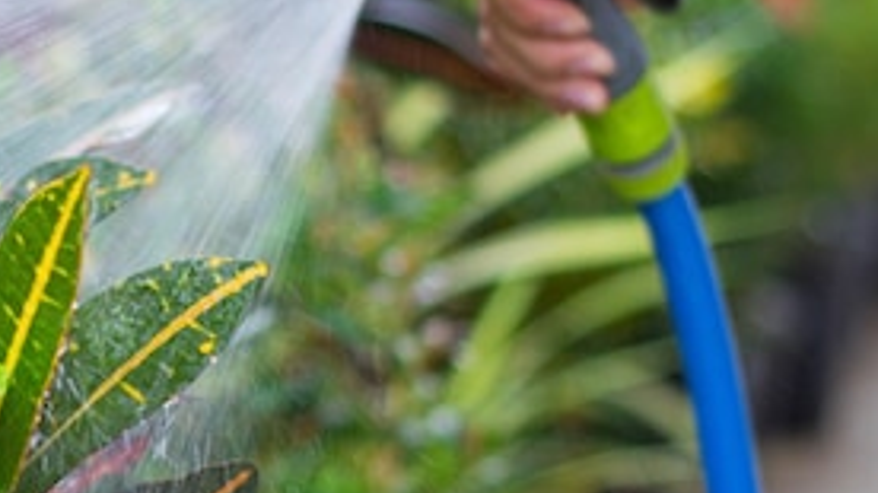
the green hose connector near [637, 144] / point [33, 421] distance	0.47 m.
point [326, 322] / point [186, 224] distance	0.52 m.
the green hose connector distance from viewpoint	1.63 m.
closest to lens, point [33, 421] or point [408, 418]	Point [33, 421].
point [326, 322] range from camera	2.10 m.
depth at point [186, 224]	1.59 m.
